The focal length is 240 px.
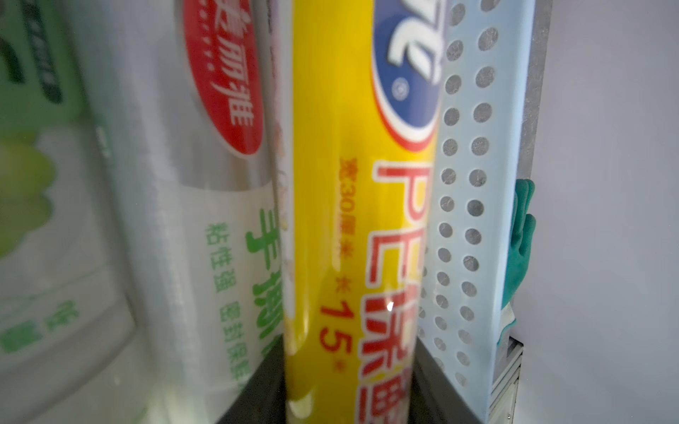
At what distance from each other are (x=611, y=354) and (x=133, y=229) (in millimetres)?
640

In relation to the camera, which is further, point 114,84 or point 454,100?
point 454,100

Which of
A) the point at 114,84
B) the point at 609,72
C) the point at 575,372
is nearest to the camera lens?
the point at 114,84

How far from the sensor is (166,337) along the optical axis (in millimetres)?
70

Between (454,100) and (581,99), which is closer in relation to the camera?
(454,100)

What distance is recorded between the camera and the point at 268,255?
8.5 centimetres

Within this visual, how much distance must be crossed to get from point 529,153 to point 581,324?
0.307 meters

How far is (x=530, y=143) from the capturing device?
1.143ft

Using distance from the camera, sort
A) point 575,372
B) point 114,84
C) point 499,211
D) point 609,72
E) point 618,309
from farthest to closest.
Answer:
point 575,372 > point 618,309 > point 609,72 > point 499,211 > point 114,84

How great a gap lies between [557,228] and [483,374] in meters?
0.404

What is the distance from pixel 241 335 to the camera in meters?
0.080

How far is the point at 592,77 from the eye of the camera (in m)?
0.347

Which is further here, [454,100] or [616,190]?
[616,190]

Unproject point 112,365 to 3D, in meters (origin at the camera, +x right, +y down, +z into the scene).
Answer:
(-0.063, 0.040, 0.065)

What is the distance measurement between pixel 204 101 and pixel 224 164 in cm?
1.7

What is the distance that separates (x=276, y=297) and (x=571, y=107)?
507mm

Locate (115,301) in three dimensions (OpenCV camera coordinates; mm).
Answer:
(-60, 23, 62)

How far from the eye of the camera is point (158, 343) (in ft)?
0.227

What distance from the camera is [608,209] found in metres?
0.361

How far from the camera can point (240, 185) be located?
0.251ft

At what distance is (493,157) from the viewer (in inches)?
4.57

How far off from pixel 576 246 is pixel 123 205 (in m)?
0.564

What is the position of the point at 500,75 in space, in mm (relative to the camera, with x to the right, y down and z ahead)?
(73, -57, 108)
